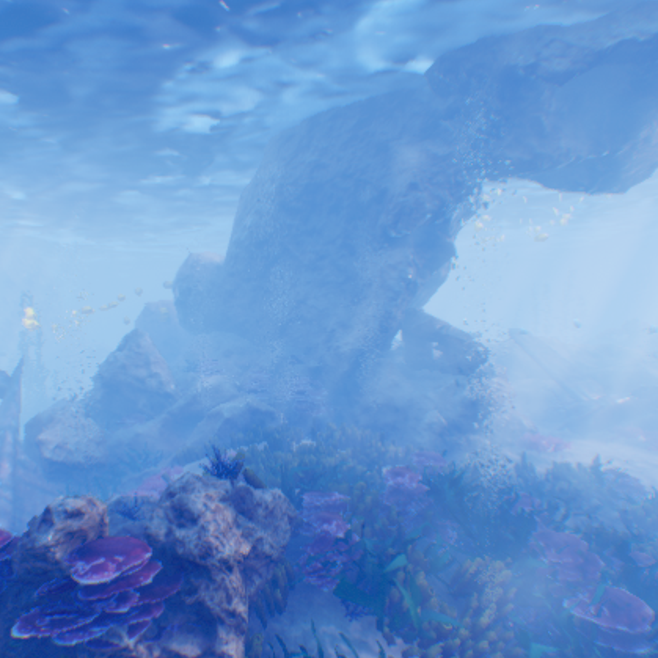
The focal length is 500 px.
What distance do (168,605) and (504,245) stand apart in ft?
233

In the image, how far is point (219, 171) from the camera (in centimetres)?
2516

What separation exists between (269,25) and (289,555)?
12.2 metres

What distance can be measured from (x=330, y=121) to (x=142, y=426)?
42.0 feet

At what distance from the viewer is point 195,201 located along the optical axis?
103 ft

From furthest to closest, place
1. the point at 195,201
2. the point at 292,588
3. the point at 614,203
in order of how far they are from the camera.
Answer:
the point at 614,203 → the point at 195,201 → the point at 292,588

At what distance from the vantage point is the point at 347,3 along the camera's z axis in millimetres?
12159

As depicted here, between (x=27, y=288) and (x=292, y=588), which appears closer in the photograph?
(x=292, y=588)

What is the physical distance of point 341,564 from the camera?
7754 millimetres

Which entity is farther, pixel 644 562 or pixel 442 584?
pixel 644 562

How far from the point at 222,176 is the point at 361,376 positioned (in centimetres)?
1376

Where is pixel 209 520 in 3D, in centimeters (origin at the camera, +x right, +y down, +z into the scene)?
(-157, 249, 627)

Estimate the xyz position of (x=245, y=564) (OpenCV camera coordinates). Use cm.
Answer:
(-117, 326, 671)

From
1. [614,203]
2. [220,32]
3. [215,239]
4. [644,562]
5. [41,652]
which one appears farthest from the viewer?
[215,239]

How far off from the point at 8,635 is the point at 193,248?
52.4 m

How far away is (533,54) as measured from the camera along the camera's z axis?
14.0 m

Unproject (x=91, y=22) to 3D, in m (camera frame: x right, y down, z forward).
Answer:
(-5.69, -7.29, 11.61)

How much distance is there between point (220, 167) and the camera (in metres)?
24.4

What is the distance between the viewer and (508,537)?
9.64 metres

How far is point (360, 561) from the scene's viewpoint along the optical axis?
776 centimetres

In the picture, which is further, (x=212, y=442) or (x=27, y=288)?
(x=27, y=288)

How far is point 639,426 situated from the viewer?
85.7 feet

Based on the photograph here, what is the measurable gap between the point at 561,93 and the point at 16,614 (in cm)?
1840
